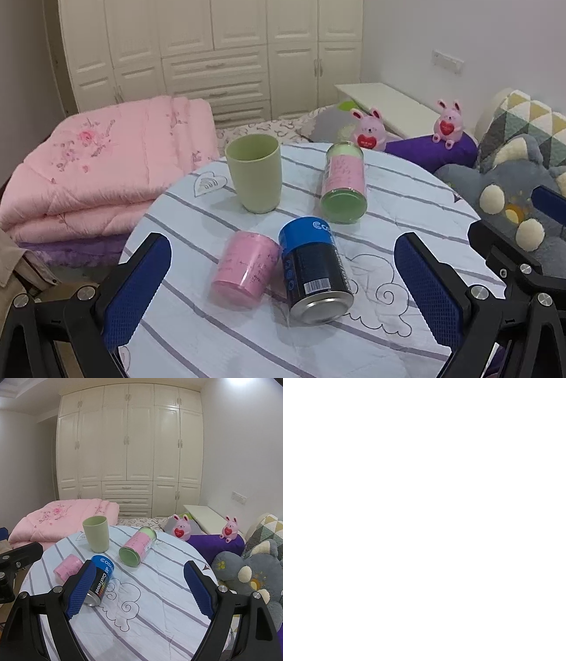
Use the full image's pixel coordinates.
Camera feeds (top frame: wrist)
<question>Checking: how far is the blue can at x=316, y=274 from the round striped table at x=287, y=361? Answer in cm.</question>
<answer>Roughly 9.4 centimetres in a straight line.</answer>
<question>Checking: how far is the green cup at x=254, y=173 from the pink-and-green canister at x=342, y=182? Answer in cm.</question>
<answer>Roughly 11.9 centimetres in a straight line.</answer>
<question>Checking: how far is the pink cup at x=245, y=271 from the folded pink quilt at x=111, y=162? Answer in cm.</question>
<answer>Roughly 82.1 centimetres in a straight line.</answer>
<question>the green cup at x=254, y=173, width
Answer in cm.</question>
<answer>It measures about 7.0 centimetres.</answer>
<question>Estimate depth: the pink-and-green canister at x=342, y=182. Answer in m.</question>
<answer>About 0.358 metres from the camera.</answer>
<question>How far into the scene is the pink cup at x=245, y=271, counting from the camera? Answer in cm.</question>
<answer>Depth: 25.4 centimetres.</answer>
